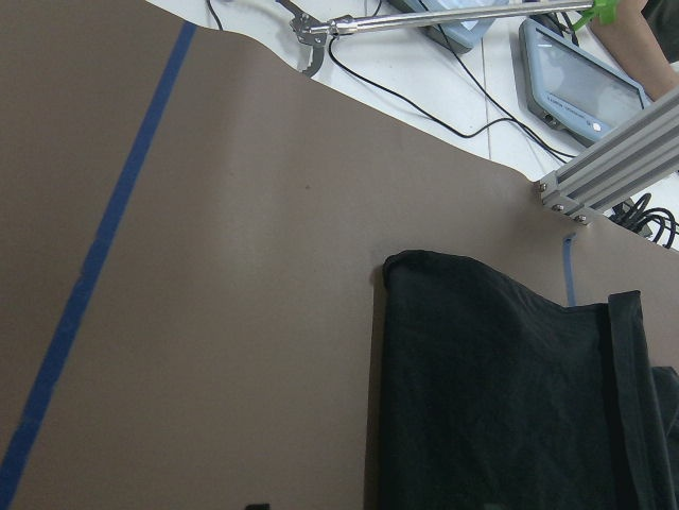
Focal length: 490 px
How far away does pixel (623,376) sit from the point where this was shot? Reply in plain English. From where the picture was taken, pixel (623,376) is about 16.9 inches away.
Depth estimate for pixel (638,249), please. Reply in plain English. Looking through the camera, pixel (638,249) is about 22.2 inches away.
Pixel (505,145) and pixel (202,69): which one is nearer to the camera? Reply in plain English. Of pixel (505,145) and pixel (202,69), the camera is closer to pixel (202,69).
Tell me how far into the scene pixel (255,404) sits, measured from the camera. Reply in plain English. The z-distance from the camera to pixel (255,404) is 11.6 inches.
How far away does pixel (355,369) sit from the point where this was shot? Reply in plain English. From the viewpoint of this photo, pixel (355,369) is 13.3 inches away.
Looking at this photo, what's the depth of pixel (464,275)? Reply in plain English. The range from the camera to pixel (464,275) is 15.5 inches.
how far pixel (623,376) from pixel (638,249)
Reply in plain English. The real-world distance between pixel (623,376) and pixel (638,249) is approximately 7.8 inches.
